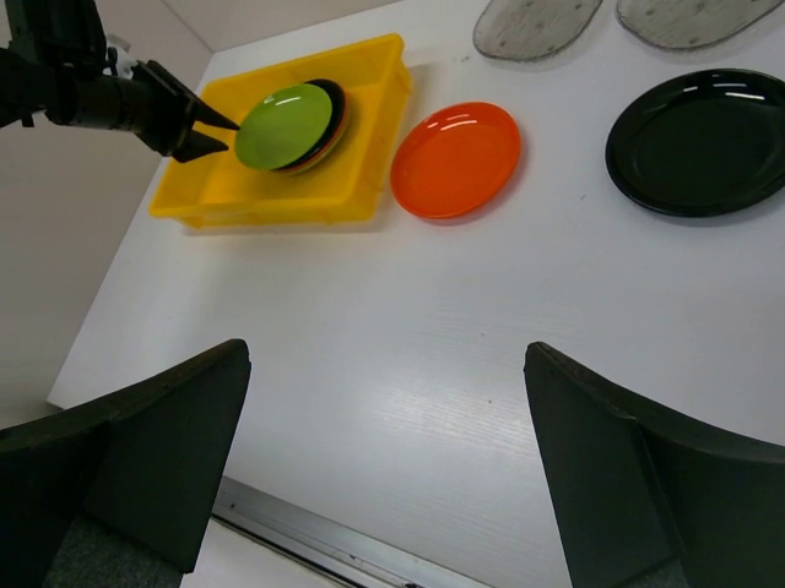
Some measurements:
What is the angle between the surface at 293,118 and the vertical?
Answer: Around 77 deg
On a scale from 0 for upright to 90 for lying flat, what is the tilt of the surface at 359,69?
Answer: Around 4 deg
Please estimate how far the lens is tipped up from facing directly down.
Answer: Around 37 deg
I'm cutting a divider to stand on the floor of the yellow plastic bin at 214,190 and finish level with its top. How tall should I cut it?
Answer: Around 0.058 meters
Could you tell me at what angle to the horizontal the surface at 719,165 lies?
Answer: Around 1 deg
